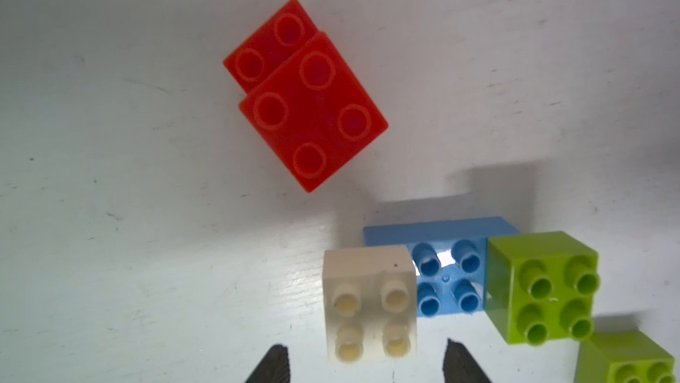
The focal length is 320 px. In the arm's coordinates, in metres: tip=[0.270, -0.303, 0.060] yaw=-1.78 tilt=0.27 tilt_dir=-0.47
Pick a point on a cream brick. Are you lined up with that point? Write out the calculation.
Cream brick: pixel (370, 302)
Going straight down, the gripper lands at: (367, 334)
Error right in the image ~ 0.001 m
Error up in the image ~ 0.010 m
Image right, in the arm's axes = (cos(yaw), sin(yaw)) = (cos(-1.78), sin(-1.78)) = (-0.208, -0.978)
Image up, in the arm's axes = (-sin(yaw), cos(yaw)) = (0.978, -0.208)
Move = error right * image right + error up * image up = 0.001 * (-0.208, -0.978) + 0.010 * (0.978, -0.208) = (0.010, -0.003) m
Target = tip + move = (0.270, -0.303) + (0.010, -0.003) = (0.280, -0.306) m
Length of the move = sqrt(0.010**2 + (-0.003)**2) = 0.010 m
Lined up (within 0.02 m)? 0.010 < 0.02, so yes
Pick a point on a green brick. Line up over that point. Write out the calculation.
Green brick: pixel (542, 287)
Going straight down, the gripper lands at: (367, 334)
Error right in the image ~ 0.061 m
Error up in the image ~ 0.012 m
Image right, in the arm's axes = (cos(yaw), sin(yaw)) = (cos(-1.78), sin(-1.78)) = (-0.208, -0.978)
Image up, in the arm's axes = (-sin(yaw), cos(yaw)) = (0.978, -0.208)
Move = error right * image right + error up * image up = 0.061 * (-0.208, -0.978) + 0.012 * (0.978, -0.208) = (-0.001, -0.062) m
Target = tip + move = (0.270, -0.303) + (-0.001, -0.062) = (0.269, -0.365) m
Length of the move = sqrt((-0.001)**2 + (-0.062)**2) = 0.062 m
Lined up already (within 0.02 m)? 0.062 >= 0.02, so no
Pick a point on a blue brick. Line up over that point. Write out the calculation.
Blue brick: pixel (446, 279)
Going straight down, the gripper lands at: (367, 334)
Error right in the image ~ 0.032 m
Error up in the image ~ 0.006 m
Image right, in the arm's axes = (cos(yaw), sin(yaw)) = (cos(-1.78), sin(-1.78)) = (-0.208, -0.978)
Image up, in the arm's axes = (-sin(yaw), cos(yaw)) = (0.978, -0.208)
Move = error right * image right + error up * image up = 0.032 * (-0.208, -0.978) + 0.006 * (0.978, -0.208) = (-0.001, -0.033) m
Target = tip + move = (0.270, -0.303) + (-0.001, -0.033) = (0.269, -0.336) m
Length of the move = sqrt((-0.001)**2 + (-0.033)**2) = 0.033 m
Lined up already (within 0.02 m)? 0.033 >= 0.02, so no
